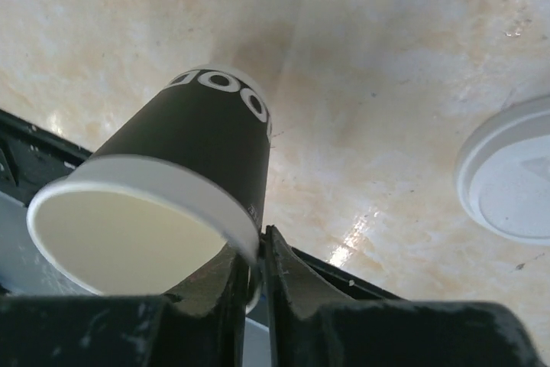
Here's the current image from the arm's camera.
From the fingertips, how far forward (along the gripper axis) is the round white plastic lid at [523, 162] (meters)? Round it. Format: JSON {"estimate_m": 0.04}
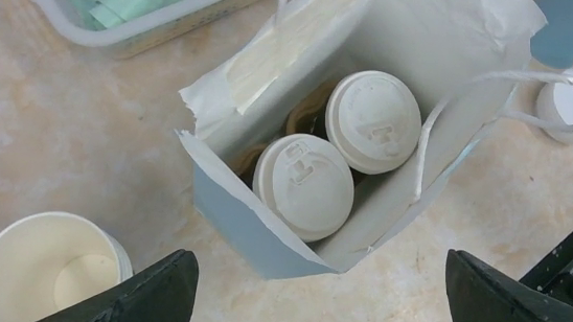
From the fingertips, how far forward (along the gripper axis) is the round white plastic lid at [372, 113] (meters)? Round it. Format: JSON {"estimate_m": 0.23}
